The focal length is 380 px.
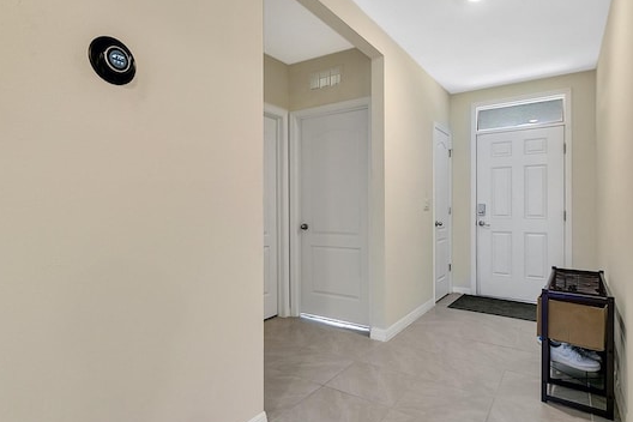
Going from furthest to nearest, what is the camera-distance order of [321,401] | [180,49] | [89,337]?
1. [321,401]
2. [180,49]
3. [89,337]

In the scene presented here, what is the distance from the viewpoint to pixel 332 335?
10.8ft

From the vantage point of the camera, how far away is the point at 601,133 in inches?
129

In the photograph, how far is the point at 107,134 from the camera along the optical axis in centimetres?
127

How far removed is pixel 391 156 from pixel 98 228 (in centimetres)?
240

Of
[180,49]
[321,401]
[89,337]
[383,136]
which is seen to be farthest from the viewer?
[383,136]

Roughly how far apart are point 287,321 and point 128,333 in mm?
2471

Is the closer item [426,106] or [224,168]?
[224,168]

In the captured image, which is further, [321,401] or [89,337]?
[321,401]

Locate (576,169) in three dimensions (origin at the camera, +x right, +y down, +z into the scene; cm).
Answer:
(275, -44, 399)

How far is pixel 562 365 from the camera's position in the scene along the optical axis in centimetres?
226

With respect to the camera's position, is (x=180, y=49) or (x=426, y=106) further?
(x=426, y=106)

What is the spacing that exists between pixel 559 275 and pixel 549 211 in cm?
167

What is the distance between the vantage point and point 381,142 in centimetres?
307

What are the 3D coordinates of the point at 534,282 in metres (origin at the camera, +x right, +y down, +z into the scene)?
(2.45, 0.80, 4.24)

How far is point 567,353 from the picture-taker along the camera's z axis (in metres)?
2.20

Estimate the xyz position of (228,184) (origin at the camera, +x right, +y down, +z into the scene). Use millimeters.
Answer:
(-391, -119, 1690)

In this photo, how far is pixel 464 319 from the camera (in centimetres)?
365

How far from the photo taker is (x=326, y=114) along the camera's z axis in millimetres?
3675

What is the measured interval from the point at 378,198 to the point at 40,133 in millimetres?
2376

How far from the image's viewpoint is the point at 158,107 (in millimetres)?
1419

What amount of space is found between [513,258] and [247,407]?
12.1ft

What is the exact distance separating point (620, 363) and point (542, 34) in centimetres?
251
